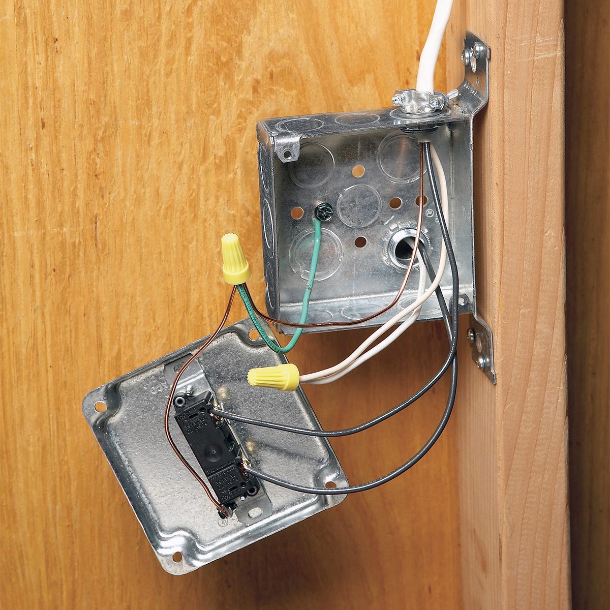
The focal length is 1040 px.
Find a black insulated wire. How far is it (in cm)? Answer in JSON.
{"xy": [453, 374], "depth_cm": 54.2}
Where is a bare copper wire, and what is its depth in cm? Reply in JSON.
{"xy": [172, 397], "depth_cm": 54.2}
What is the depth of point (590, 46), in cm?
56.0
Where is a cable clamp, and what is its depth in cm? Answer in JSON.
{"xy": [422, 101], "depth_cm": 52.1}
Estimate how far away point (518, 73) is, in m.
0.504
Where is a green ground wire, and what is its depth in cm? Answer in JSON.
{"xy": [304, 302], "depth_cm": 54.0}
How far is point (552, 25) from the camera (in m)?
0.501
